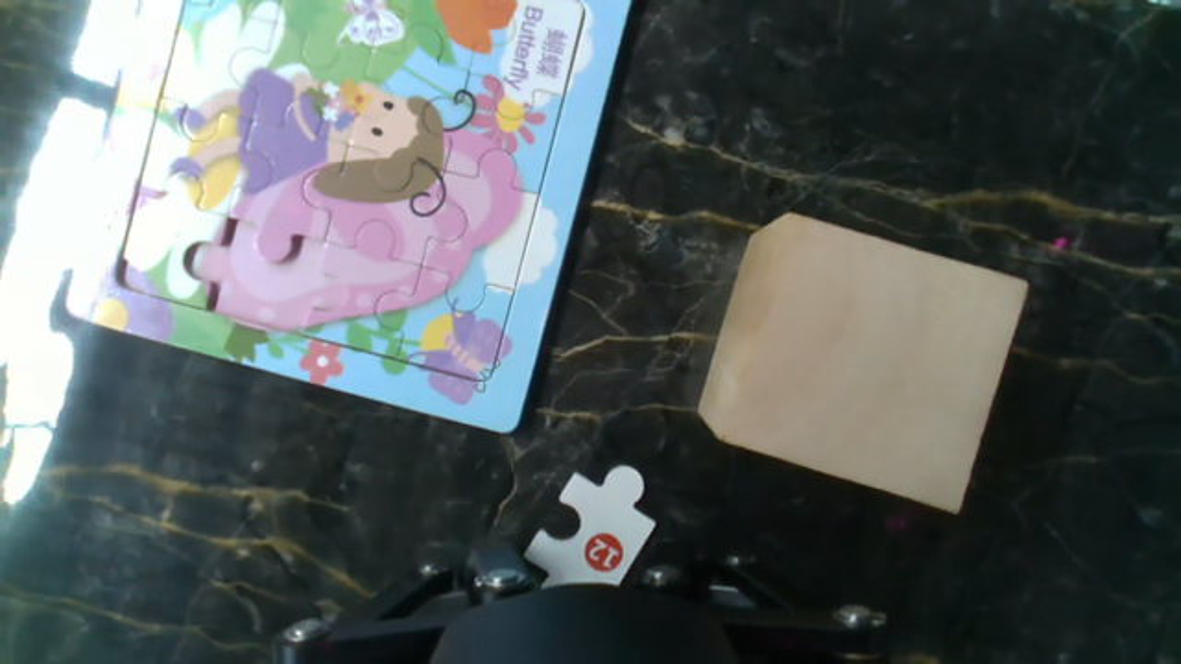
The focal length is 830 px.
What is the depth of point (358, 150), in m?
0.26
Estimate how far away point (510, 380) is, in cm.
26.0
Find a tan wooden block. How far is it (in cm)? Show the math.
Location: (868, 338)
Opposite edges: (825, 471), (894, 243)
Size in the image = √((894 − 825)² + (471 − 243)²) = 238 px
Actual size ≈ 5.7 cm
Depth = focal length × actual size / size in the image = 830 × 5.7 / 238 = 19.9 cm
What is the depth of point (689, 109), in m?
0.26
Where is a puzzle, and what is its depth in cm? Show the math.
Location: (345, 155)
Opposite edges: (116, 101), (572, 219)
Size in the image = √((572 − 116)² + (219 − 101)²) = 471 px
Actual size ≈ 14.8 cm
Depth = focal length × actual size / size in the image = 830 × 14.8 / 471 = 26.1 cm
